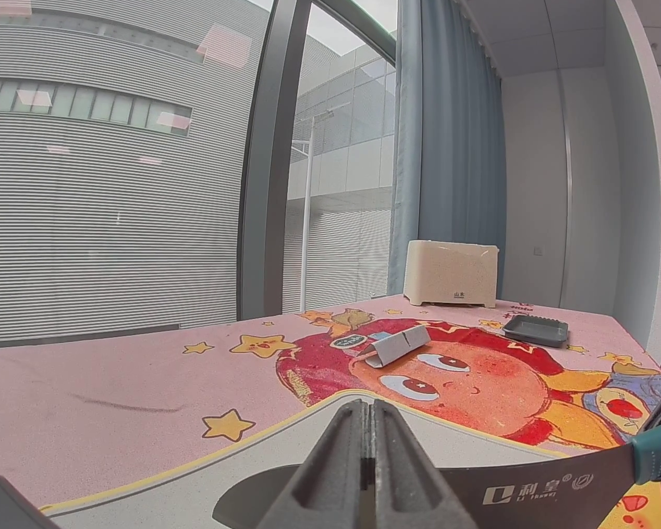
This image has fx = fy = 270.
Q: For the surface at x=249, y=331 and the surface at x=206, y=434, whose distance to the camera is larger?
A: The surface at x=249, y=331.
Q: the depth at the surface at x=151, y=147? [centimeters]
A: Around 64.6 cm.
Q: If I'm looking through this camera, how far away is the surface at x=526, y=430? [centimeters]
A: Around 15.7 cm.
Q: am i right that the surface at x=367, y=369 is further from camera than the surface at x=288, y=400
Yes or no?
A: Yes.
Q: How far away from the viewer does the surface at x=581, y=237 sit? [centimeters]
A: Around 189.1 cm.
